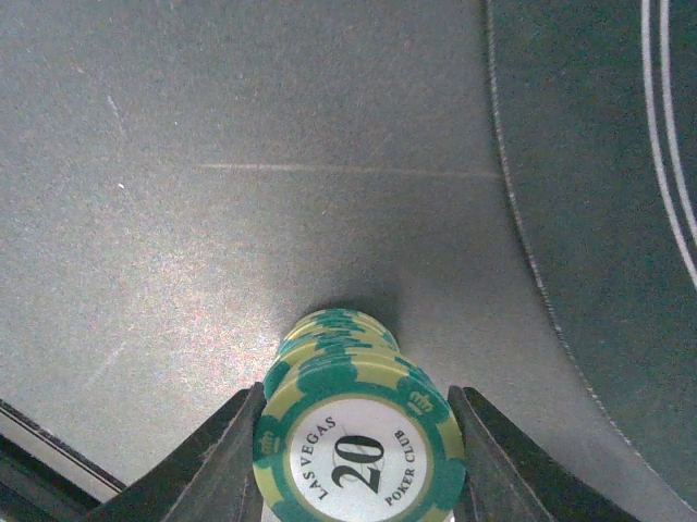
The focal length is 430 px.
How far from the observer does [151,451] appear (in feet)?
0.49

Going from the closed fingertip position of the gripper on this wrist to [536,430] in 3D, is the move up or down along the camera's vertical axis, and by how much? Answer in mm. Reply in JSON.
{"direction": "down", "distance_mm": 25}

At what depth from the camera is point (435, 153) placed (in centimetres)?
13.1

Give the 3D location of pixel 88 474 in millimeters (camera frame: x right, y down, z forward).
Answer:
(-93, 77, 153)

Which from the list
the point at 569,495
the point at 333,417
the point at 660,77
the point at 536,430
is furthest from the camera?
the point at 536,430

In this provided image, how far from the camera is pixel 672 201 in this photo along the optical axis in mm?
131

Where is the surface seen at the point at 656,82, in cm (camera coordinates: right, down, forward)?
(9.3, -5.4, 12.6)

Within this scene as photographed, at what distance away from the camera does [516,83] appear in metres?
0.13

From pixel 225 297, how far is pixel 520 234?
0.317 ft

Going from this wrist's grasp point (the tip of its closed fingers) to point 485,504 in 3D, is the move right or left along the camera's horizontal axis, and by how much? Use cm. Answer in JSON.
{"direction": "right", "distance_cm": 2.2}

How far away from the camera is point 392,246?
136 millimetres

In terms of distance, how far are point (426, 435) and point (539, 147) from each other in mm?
95

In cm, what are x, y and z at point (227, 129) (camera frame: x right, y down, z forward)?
(-3.6, -4.1, 13.1)

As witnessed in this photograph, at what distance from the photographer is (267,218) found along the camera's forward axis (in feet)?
0.44

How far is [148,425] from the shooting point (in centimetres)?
14.9

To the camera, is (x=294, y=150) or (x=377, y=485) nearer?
(x=377, y=485)

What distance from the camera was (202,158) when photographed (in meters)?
0.13

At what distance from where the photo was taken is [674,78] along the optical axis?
12.5cm

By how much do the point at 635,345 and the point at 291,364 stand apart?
0.12 metres

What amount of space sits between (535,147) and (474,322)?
0.191ft

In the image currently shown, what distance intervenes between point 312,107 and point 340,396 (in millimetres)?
88

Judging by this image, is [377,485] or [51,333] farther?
[51,333]

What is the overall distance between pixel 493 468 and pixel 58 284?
5.59 inches

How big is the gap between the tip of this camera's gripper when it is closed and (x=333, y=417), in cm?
1.7

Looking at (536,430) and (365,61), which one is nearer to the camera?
(365,61)

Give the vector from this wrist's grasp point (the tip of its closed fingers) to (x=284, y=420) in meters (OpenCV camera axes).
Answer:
(-0.014, -0.003, -0.015)

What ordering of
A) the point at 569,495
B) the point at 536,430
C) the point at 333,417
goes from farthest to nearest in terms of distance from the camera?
the point at 536,430 → the point at 333,417 → the point at 569,495
